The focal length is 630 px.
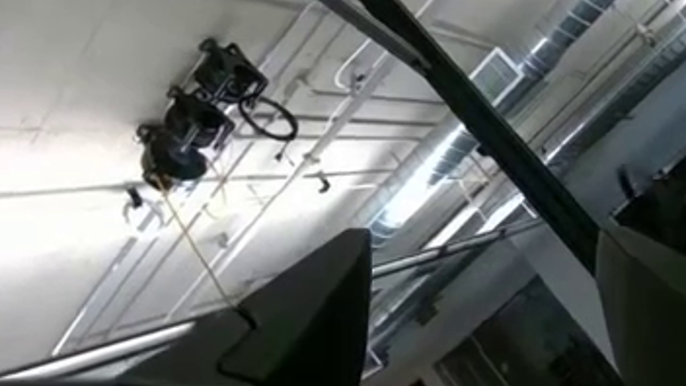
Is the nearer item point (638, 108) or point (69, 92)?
point (69, 92)

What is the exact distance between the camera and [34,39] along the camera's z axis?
2.317 m

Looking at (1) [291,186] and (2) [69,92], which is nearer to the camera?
(2) [69,92]

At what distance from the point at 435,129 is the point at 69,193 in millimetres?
2487

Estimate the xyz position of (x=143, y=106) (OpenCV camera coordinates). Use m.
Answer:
(-0.867, -0.387, 2.879)

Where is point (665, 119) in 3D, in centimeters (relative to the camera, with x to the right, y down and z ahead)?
(251.1, -56.1, 460.1)

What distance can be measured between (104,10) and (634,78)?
380.3 centimetres

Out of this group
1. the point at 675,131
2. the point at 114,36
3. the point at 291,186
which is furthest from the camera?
the point at 675,131

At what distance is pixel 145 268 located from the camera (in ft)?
12.574

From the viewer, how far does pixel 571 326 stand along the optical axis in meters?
5.124

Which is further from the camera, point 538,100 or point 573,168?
point 573,168

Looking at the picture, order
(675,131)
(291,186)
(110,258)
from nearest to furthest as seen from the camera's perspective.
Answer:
(110,258) < (291,186) < (675,131)

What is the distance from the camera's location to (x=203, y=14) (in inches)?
105.33

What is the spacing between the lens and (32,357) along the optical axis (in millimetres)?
3902

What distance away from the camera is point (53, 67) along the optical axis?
2.453 metres

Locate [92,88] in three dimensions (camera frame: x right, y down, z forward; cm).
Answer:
(-99.5, -42.5, 264.5)

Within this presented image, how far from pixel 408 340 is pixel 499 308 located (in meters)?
0.862

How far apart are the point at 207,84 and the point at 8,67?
29.50 inches

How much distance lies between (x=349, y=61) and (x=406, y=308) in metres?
2.900

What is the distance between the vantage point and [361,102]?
369.7 centimetres

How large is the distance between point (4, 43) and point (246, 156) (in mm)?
1489

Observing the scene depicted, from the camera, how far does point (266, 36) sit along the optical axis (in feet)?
9.806

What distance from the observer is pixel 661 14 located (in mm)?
4296
